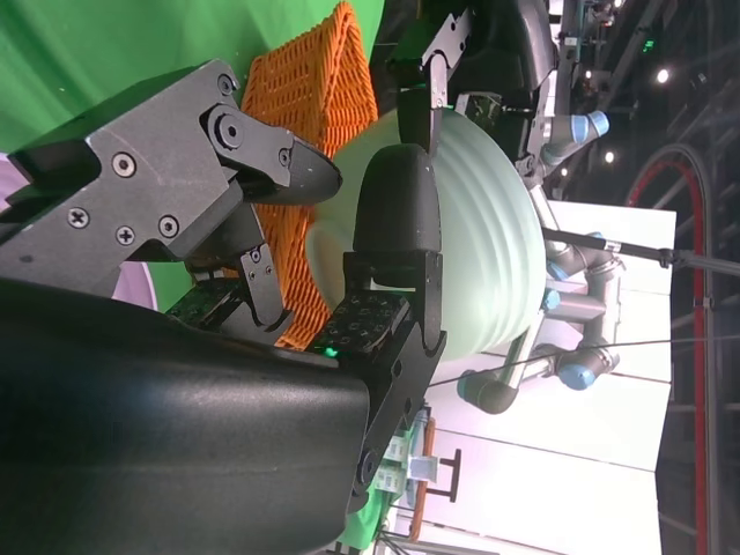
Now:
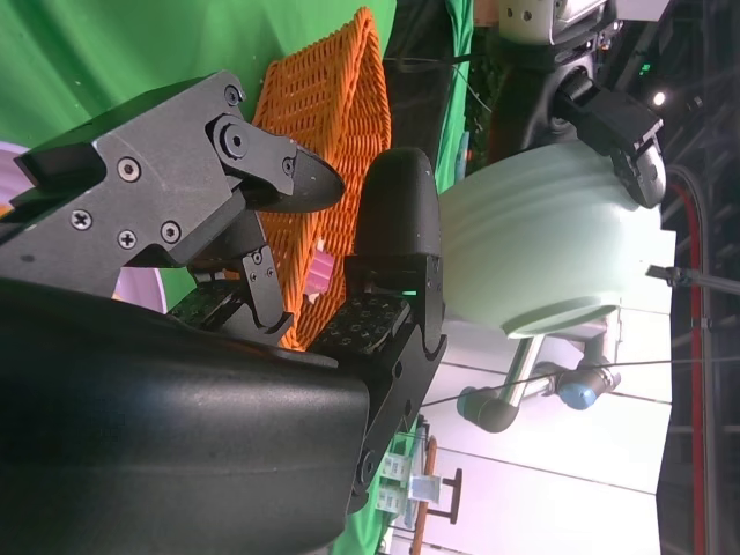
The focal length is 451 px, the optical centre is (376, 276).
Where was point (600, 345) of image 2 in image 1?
[599, 326]
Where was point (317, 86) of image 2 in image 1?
[299, 80]
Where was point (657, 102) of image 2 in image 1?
[660, 79]
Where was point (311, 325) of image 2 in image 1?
[303, 313]
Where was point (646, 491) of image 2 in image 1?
[646, 469]
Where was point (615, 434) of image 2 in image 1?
[615, 413]
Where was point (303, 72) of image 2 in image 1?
[285, 67]
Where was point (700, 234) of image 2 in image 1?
[703, 213]
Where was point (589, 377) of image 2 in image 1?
[588, 358]
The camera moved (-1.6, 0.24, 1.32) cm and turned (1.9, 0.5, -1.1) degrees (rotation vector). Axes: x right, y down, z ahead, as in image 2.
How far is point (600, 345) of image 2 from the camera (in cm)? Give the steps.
In image 1: (599, 326)
Lens distortion: small
Corrected for the turn = (599, 326) rotated by (-1.9, -0.5, 1.1) degrees = (594, 345)
Parallax in x = 594 - 600 = -6 px, too small to triangulate
Depth by eye: about 168.8 cm
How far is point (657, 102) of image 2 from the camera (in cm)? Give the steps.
In image 1: (660, 79)
Lens distortion: small
Corrected for the turn = (660, 79) rotated by (-1.9, -0.5, 1.1) degrees = (654, 103)
Parallax in x = 654 - 657 = -3 px, too small to triangulate
Depth by eye: about 476.2 cm
